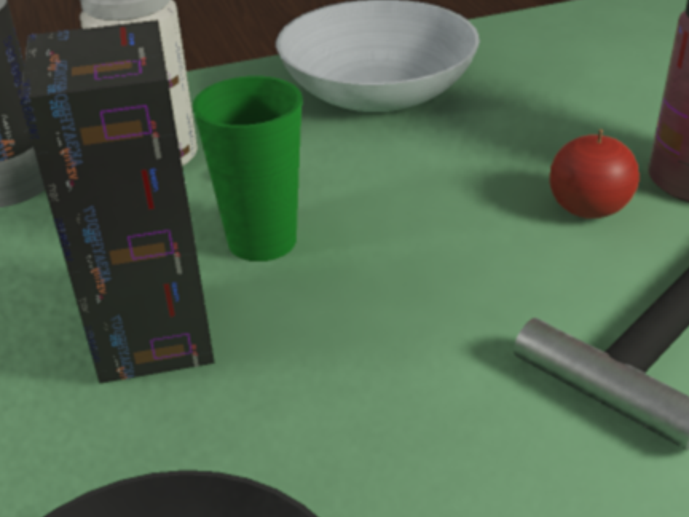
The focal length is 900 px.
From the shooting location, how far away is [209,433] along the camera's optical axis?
51.2cm

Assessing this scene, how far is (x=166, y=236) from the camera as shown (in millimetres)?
492

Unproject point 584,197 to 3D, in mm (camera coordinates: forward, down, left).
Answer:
(635, -43, -169)

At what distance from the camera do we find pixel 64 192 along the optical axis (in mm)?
461

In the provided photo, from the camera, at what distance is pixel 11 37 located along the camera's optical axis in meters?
0.653

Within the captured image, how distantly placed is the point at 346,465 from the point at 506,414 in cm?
9.8

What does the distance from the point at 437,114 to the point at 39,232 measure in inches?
14.00

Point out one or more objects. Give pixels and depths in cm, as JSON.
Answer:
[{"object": "cup", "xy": [252, 161], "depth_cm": 57.7}, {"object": "box", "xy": [118, 195], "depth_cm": 47.0}, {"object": "bowl", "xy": [378, 53], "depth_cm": 87.9}]

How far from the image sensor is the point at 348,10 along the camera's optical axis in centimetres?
87.8

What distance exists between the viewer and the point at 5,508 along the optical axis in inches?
18.68

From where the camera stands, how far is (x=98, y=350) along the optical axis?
0.529 m

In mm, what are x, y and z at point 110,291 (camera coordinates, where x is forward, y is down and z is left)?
(505, 19, 132)

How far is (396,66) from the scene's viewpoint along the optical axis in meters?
0.868
